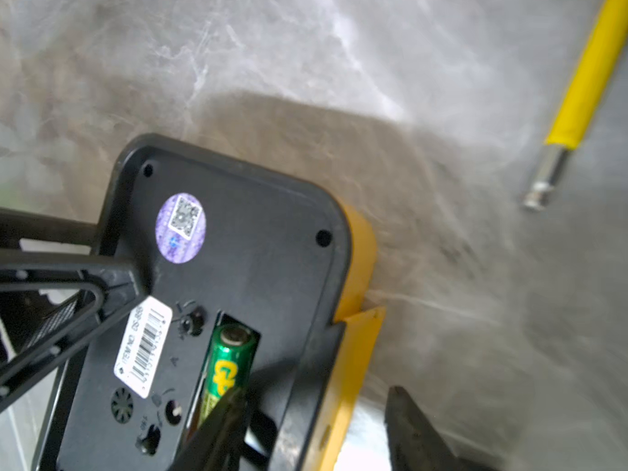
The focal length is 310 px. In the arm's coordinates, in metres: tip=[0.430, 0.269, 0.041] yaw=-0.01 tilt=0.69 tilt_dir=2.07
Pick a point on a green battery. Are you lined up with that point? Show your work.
Green battery: at (225, 363)
Going straight down, the gripper lands at: (315, 404)
Error right in the image ≈ -0.024 m
Error up in the image ≈ 0.012 m
Image right, in the arm's axes = (cos(yaw), sin(yaw)) = (cos(-0.01), sin(-0.01)) = (1.000, -0.010)
Image up, in the arm's axes = (-sin(yaw), cos(yaw)) = (0.010, 1.000)
Move = error right · image right + error up · image up = -0.024 · (1.000, -0.010) + 0.012 · (0.010, 1.000) = (-0.024, 0.012) m
Target = tip + move = (0.430, 0.269) + (-0.024, 0.012) = (0.406, 0.281) m
Distance to move = √((-0.024)² + 0.012²) = 0.027 m
Lined up (within 0.02 m)? 0.027 ≥ 0.02, so no
